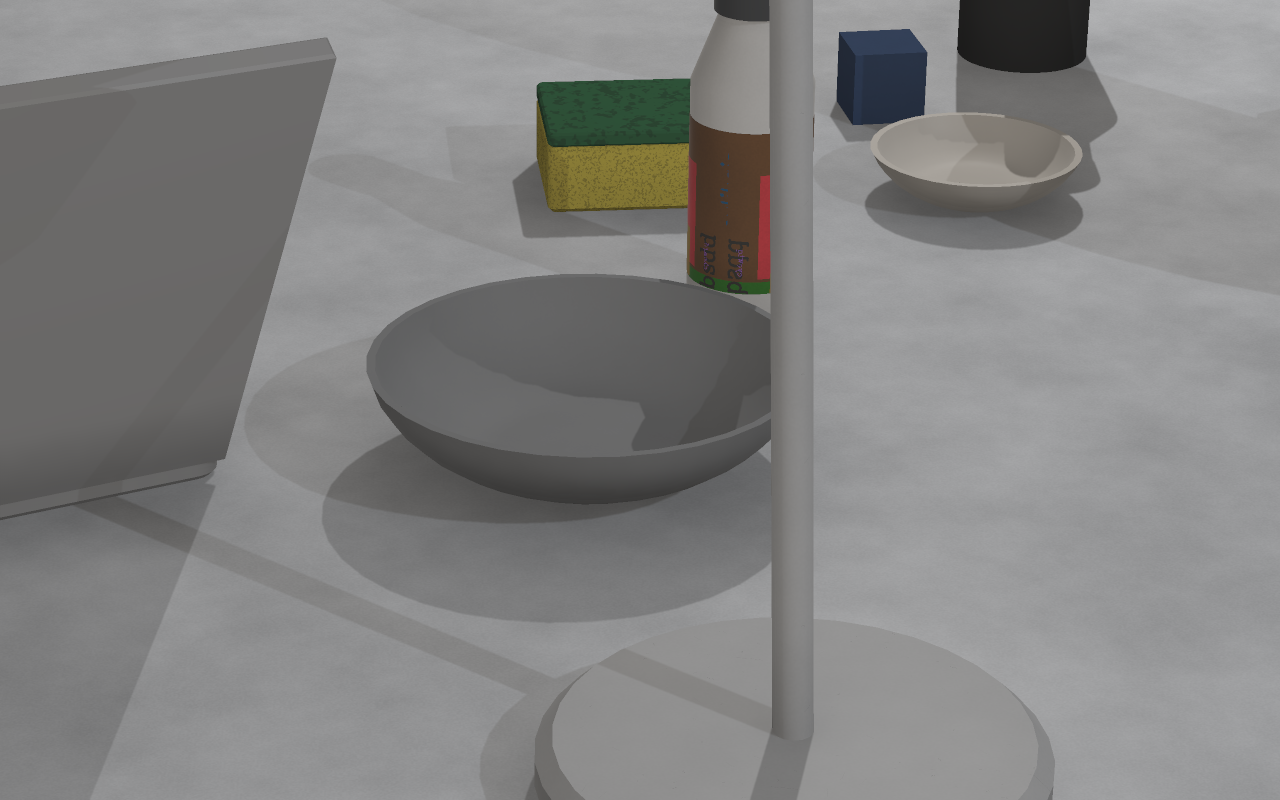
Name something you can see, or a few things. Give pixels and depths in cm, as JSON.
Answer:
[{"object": "cube", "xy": [881, 76], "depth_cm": 141.2}]

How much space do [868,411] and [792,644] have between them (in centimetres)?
25.8

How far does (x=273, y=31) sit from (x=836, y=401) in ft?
1.552

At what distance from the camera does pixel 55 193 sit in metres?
0.933

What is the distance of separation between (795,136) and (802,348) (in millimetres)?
59

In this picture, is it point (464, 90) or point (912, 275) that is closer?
point (912, 275)

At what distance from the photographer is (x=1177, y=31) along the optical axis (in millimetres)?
1541

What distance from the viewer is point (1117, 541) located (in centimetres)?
106.4

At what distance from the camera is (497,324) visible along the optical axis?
3.800ft

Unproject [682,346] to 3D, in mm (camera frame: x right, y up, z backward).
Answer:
(15, 19, -1157)

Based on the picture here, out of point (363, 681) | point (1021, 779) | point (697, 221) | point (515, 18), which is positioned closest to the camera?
point (1021, 779)

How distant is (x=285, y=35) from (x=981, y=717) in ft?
2.306

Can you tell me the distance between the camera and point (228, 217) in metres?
0.978

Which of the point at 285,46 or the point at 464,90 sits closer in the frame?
the point at 285,46

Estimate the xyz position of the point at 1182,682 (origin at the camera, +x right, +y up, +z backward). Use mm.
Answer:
(164, -86, -980)

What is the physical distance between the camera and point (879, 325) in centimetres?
122.2

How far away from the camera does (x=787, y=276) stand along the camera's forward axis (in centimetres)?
88.4

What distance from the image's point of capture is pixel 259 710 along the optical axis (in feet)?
3.147
